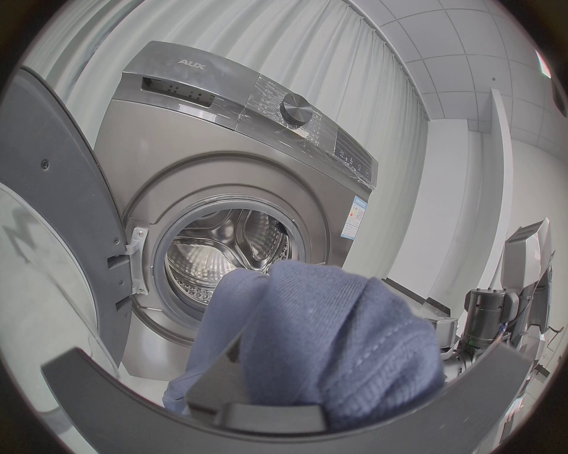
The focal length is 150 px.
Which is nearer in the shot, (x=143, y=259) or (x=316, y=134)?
(x=143, y=259)

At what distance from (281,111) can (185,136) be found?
0.516ft

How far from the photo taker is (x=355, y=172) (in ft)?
1.083

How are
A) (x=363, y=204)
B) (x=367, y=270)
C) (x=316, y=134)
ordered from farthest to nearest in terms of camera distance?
1. (x=367, y=270)
2. (x=363, y=204)
3. (x=316, y=134)

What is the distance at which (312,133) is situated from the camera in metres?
0.259

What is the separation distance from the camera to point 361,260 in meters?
1.539

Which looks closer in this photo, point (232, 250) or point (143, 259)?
point (143, 259)

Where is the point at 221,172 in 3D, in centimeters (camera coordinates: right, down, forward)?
(-10.0, -8.8, 22.9)

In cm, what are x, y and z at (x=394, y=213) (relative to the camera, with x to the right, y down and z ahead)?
(135.5, -15.9, 162.9)

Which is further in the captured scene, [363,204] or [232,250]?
[232,250]

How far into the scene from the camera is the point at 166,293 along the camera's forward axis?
0.233m

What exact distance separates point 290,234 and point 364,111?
4.456ft

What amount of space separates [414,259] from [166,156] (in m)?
2.711

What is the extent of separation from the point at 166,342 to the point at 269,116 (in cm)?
51.1

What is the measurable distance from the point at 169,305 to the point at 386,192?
6.065 feet

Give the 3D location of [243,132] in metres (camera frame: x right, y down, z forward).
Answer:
(-0.064, -0.147, 0.213)

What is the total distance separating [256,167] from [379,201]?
1.542 meters

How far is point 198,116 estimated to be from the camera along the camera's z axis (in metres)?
0.177

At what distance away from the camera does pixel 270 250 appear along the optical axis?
0.655 m

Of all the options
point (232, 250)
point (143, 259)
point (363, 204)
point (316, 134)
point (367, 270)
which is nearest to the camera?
point (143, 259)

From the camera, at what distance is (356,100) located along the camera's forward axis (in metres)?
0.940

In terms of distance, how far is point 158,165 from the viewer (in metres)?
0.177

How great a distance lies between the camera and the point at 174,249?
0.500 m
